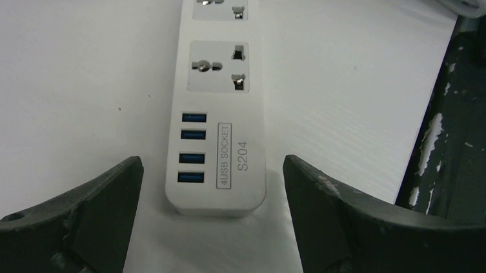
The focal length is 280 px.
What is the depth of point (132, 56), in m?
0.195
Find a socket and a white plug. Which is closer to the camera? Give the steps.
Socket: at (221, 4), depth ~ 17.7 cm
White plug: at (215, 183), depth ~ 13.3 cm
Depths: 13.3 < 17.7
Answer: white plug
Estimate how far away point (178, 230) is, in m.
0.153
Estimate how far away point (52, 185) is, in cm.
16.0
